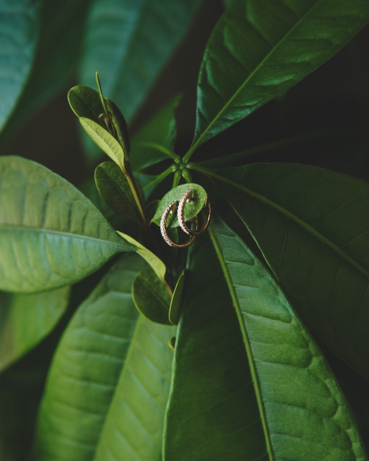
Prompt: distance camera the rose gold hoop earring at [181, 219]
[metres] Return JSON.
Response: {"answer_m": 0.197}

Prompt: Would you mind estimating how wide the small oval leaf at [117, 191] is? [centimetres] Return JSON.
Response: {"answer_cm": 1.5}

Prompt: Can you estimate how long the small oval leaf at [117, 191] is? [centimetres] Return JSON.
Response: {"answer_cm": 2.9}

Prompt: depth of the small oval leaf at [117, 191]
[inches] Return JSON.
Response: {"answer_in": 8.5}

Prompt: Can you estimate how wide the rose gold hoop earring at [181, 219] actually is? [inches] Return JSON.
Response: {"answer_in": 0.6}

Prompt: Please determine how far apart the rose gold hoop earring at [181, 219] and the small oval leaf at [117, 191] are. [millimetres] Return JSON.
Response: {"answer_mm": 34}

